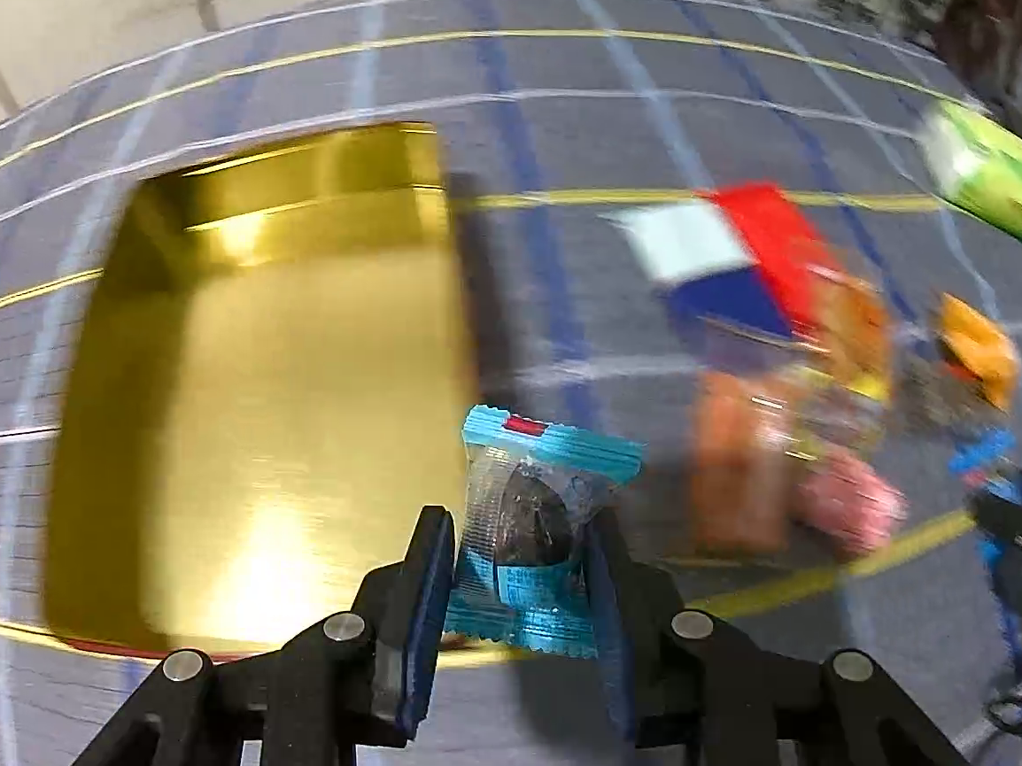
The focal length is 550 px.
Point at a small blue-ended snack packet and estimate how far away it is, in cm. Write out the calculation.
Pixel: (538, 478)
Endpoints: (505, 643), (557, 424)
Size in pixels = √((557 − 505)² + (643 − 424)²) = 225 px
Physical size ≈ 5.0 cm
Depth = focal length × physical size / size in pixels = 550 × 5.0 / 225 = 12.2 cm
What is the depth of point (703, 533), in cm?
19.6
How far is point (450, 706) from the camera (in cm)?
17.1
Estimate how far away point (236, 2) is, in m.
0.73
